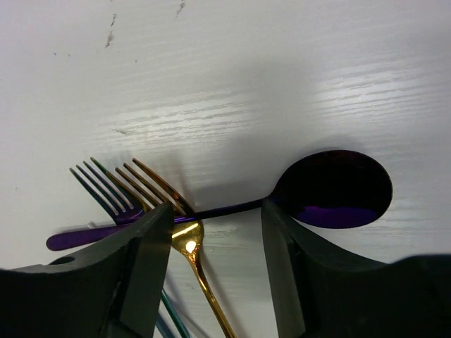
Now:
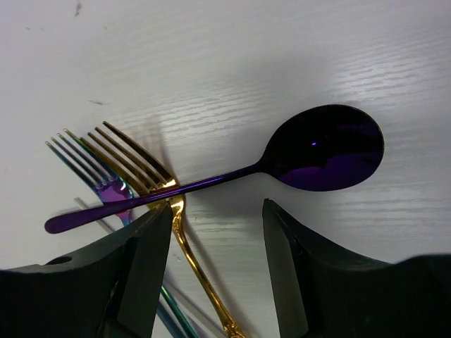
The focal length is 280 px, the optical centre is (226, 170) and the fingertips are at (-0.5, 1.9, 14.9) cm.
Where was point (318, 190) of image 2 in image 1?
[327, 227]
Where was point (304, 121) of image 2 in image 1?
[312, 163]
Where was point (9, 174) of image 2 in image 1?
[20, 194]
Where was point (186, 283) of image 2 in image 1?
[197, 312]
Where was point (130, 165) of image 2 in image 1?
[152, 197]
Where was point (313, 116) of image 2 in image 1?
[320, 159]
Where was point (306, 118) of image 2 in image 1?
[314, 161]
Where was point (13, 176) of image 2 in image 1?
[24, 195]
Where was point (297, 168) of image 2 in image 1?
[307, 206]
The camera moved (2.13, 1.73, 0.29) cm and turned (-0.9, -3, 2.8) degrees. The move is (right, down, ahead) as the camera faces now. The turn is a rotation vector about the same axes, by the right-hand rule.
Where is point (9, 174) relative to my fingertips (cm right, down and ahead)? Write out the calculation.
Match in image 1: (20, 194)
Lens distortion: small
Without the rotation = (20, 194) rotated by (0.9, 3, -2.8) degrees = (43, 198)
Shift in x = 43 − 9 = 34 px
Pixels from centre = 43 − 226 = -183 px
Depth = (focal length × move right − pixels from centre × move ahead) / shift = (280 × 2.13 − (-183) × 0.29) / 34 = (596.4 − (-53.07)) / 34 = 649.47 / 34 = 19.1 cm
Right of the camera ≈ -15.1 cm
Down from the camera ≈ 0.3 cm
From the fingertips = (right, down, depth) − fingertips = (-15.1, 0.3, 19.1) − (-0.5, 1.9, 14.9) = (-14.6, -1.6, 4.2) cm
Would the fingertips close on that exact spot? no
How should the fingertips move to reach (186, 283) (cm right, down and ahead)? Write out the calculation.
Match in image 1: (197, 312)
Lens distortion: small
Without the rotation = (197, 312) rotated by (0.9, 3, -2.8) degrees = (219, 307)
Shift in x = 219 − 186 = 33 px
Pixels from centre = 219 − 226 = -7 px
Depth = (focal length × move right − pixels from centre × move ahead) / shift = (280 × 2.13 − (-7) × 0.29) / 33 = (596.4 − (-2.03)) / 33 = 598.43 / 33 = 18.1 cm
Right of the camera = (x − centre x) × depth / focal length = (186 − 226) × 18.1 / 280 = -2.6 cm
Down from the camera = (y − centre y) × depth / focal length = (283 − 170) × 18.1 / 280 = 7.3 cm
From the fingertips = (right, down, depth) − fingertips = (-2.6, 7.3, 18.1) − (-0.5, 1.9, 14.9) = (-2.1, 5.4, 3.2) cm
Would the fingertips close on that exact spot? no
